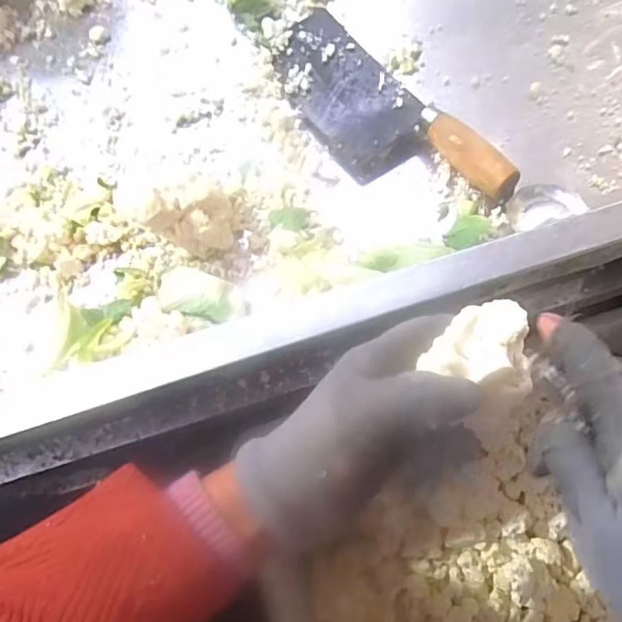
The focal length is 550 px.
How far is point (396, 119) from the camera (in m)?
0.46
